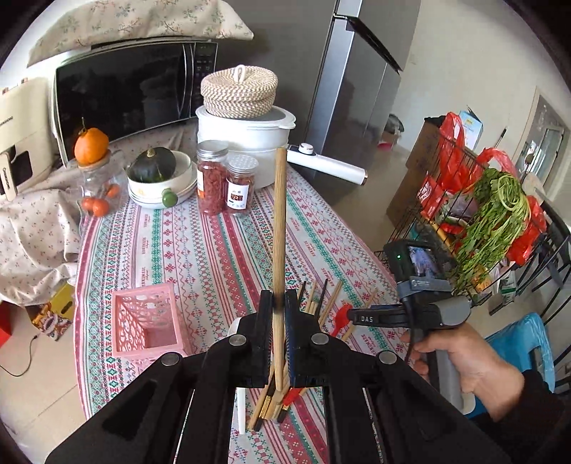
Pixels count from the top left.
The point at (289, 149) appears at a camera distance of 49.5 centimeters.
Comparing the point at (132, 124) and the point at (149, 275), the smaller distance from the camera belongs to the point at (149, 275).
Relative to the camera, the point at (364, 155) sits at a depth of 109.2 centimeters.
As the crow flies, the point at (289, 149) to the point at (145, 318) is 45.9 centimeters.
